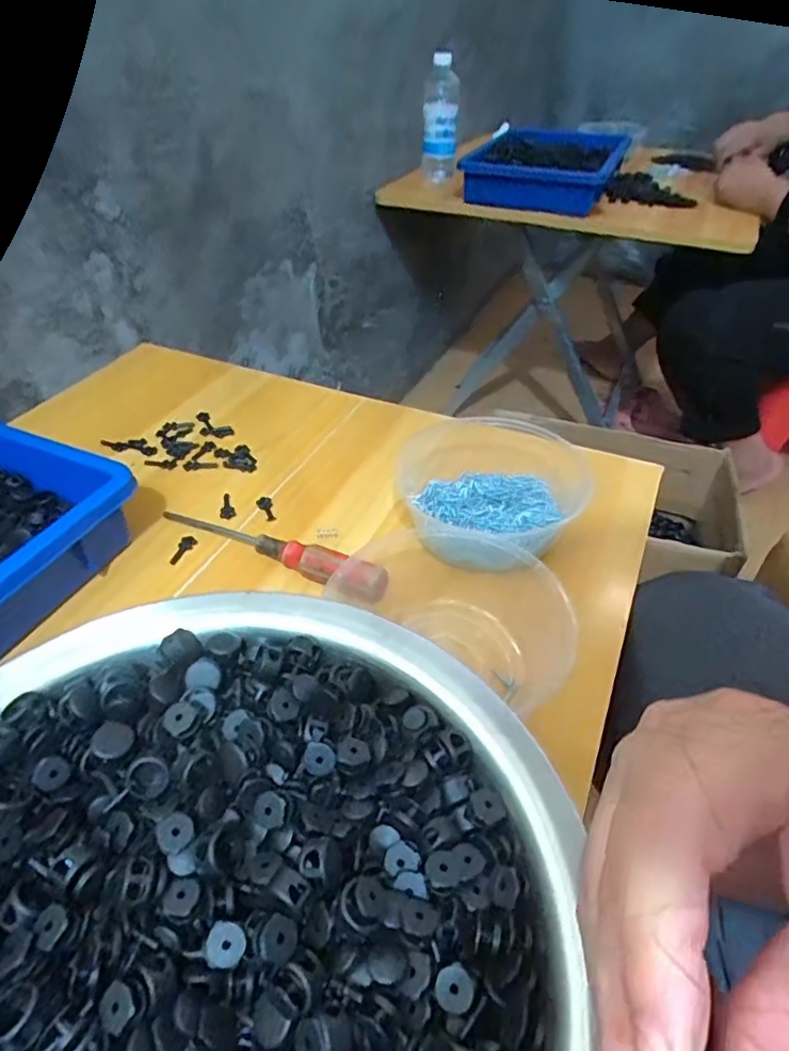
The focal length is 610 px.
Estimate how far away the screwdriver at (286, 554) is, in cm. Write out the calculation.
Edges: (163, 513), (385, 589)
Real size across the line of sight: about 17.5 cm
Size in pixels = sqrt((385 - 163)^2 + (589 - 513)^2) = 235 px
Distance from the camera = focal length * real size / size in pixels = 610 * 17.5 / 235 = 45.4 cm
